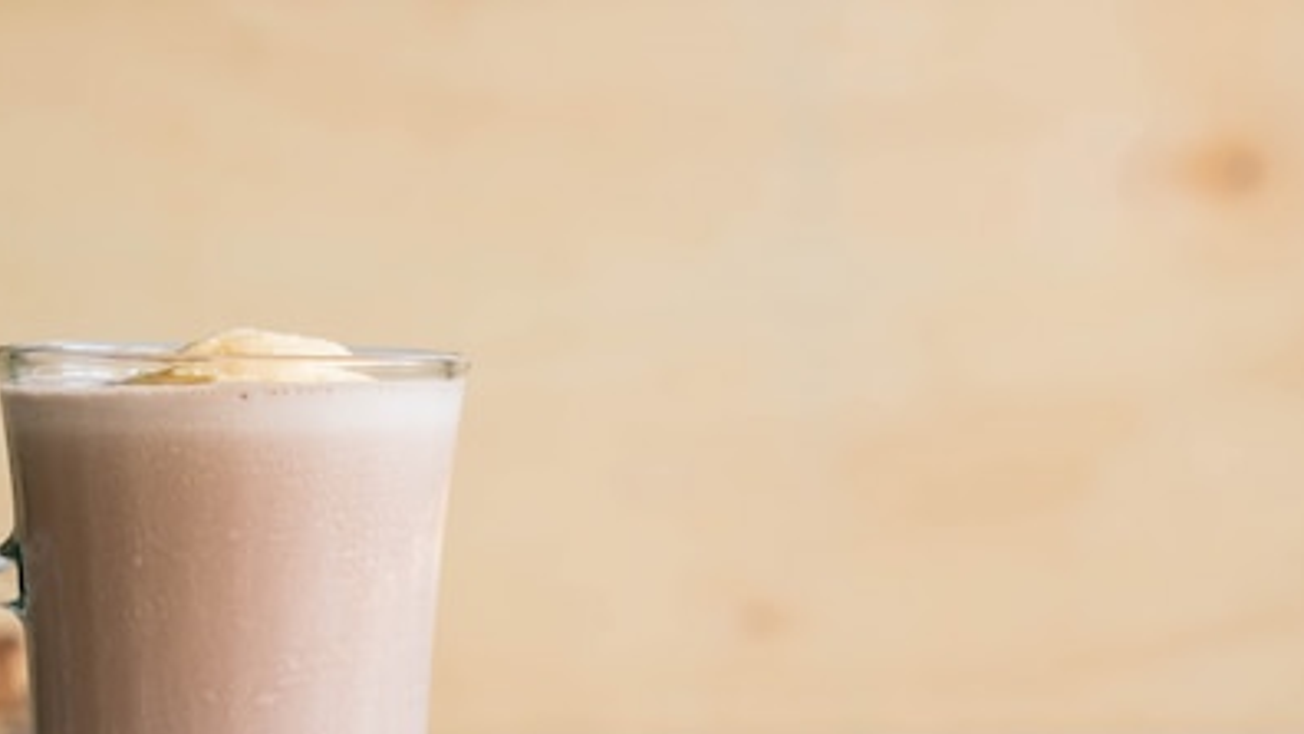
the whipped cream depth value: 0.735 m.
